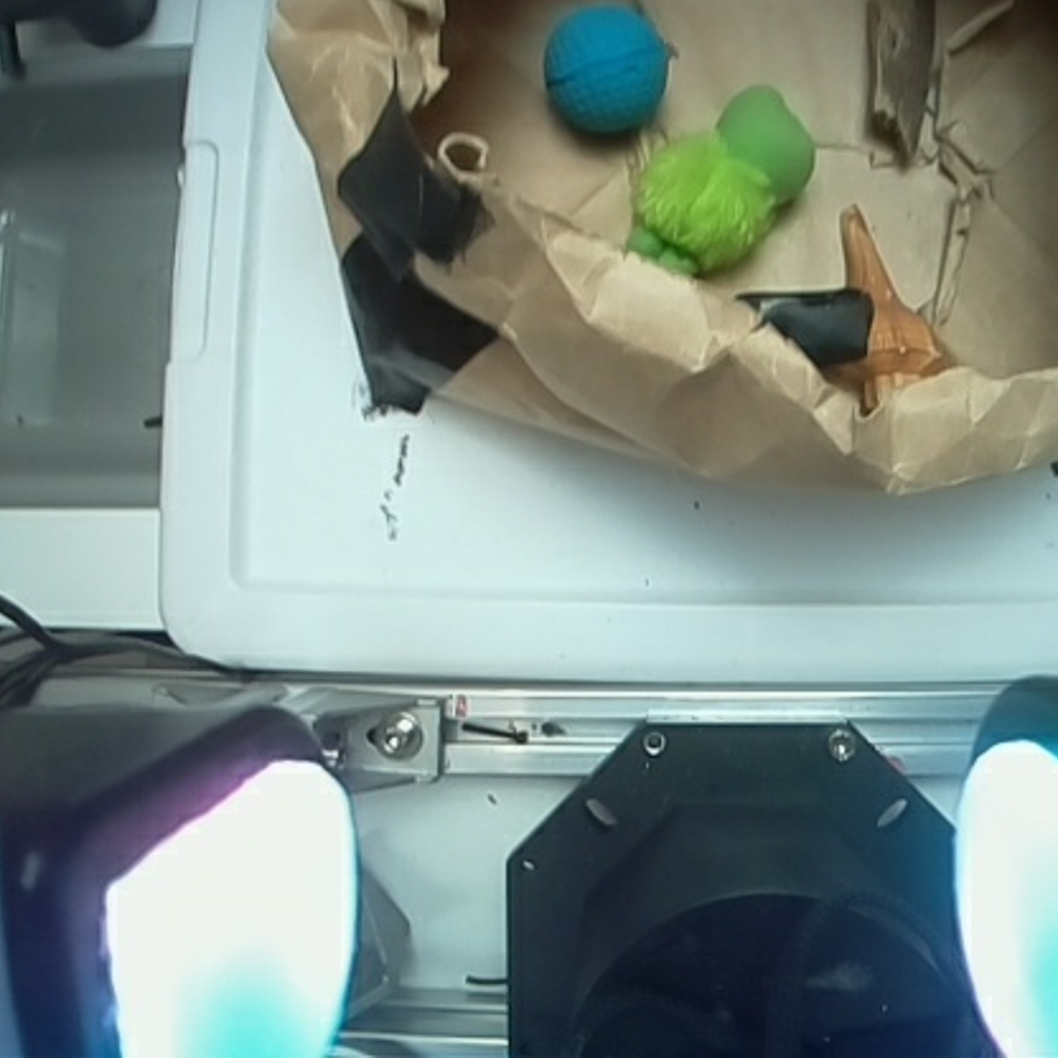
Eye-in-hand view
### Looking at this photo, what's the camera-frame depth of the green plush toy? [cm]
26.4 centimeters

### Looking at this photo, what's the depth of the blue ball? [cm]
26.8 centimeters

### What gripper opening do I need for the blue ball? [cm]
4.0 centimeters

